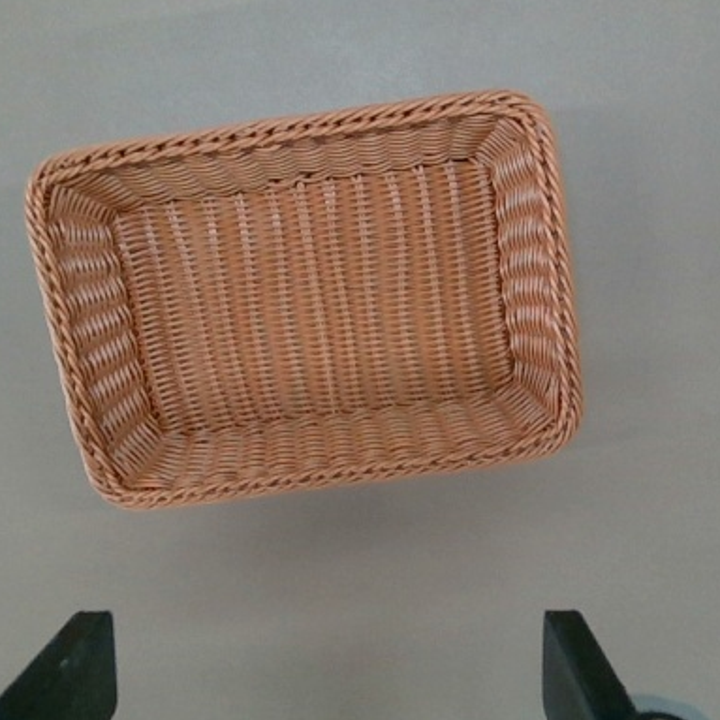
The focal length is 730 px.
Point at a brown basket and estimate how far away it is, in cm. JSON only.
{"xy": [309, 301], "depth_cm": 53.2}
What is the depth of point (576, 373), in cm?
47.9
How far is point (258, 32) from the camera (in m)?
0.499
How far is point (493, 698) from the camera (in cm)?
59.4
